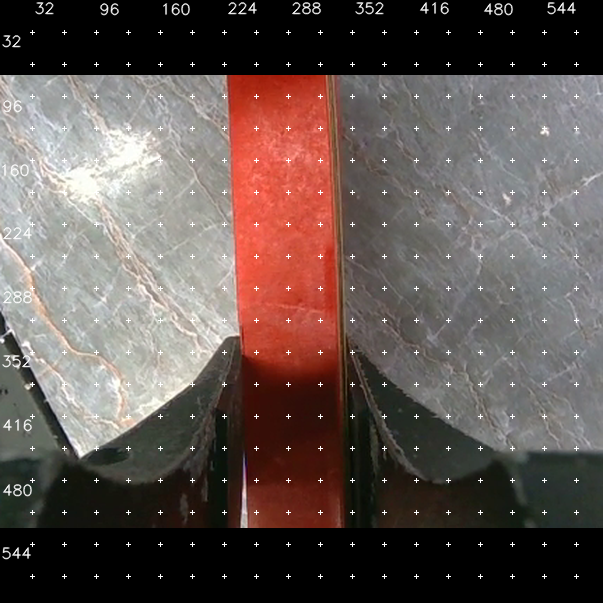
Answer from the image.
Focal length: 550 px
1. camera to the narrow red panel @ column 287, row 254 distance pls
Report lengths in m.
0.121 m.
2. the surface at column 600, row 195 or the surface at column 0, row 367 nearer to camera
The surface at column 600, row 195.
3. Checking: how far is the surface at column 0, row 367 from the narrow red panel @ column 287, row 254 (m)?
0.164 m.
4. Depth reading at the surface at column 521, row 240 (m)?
0.195 m.
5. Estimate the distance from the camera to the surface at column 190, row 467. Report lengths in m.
0.071 m.
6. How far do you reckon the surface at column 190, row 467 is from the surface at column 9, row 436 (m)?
0.196 m.
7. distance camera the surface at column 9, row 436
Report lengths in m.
0.231 m.
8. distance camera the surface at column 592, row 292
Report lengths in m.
0.196 m.
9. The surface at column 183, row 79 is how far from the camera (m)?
0.197 m.
